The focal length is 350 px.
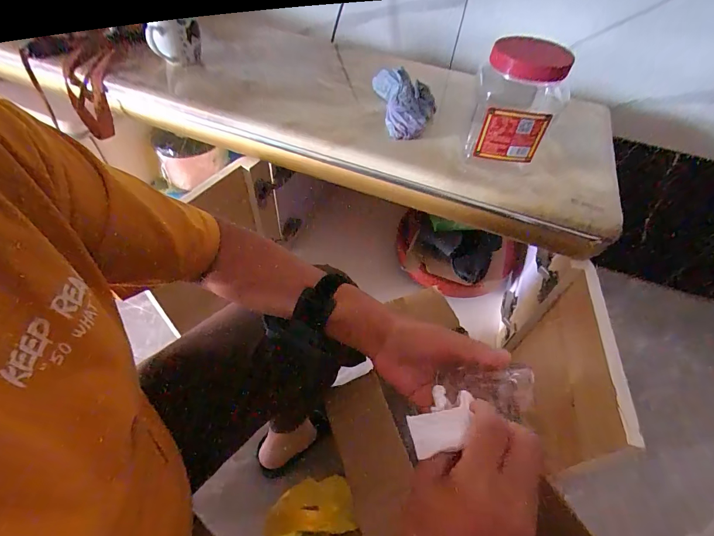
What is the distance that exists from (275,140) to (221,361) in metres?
0.356

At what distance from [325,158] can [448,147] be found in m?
0.208

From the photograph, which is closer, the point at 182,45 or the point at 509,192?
the point at 509,192

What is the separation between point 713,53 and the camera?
895mm

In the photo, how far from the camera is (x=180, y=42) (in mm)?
645

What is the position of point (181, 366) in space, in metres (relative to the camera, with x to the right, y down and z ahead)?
(-0.238, 0.134, 0.479)

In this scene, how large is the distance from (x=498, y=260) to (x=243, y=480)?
717 mm

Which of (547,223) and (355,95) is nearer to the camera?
(547,223)

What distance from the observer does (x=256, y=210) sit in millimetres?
720

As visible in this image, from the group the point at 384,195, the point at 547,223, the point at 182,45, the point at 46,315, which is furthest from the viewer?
the point at 182,45

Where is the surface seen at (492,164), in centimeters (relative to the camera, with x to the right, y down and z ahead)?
(20.5, -15.6, 53.5)

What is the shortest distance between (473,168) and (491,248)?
24.9 cm

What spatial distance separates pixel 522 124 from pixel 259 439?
27.74 inches

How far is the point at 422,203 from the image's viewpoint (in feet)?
1.788

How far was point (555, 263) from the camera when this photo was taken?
57.7 cm

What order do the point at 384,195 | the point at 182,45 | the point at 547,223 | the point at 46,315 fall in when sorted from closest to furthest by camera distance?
the point at 46,315 < the point at 547,223 < the point at 384,195 < the point at 182,45

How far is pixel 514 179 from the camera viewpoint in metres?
0.541

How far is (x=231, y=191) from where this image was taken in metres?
0.705

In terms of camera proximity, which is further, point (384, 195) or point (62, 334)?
point (384, 195)

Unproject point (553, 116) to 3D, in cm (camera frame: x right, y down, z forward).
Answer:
(26.5, -20.3, 47.5)

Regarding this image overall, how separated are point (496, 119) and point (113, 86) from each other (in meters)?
0.667

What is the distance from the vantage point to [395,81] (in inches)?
26.09

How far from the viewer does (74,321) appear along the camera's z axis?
22.8cm
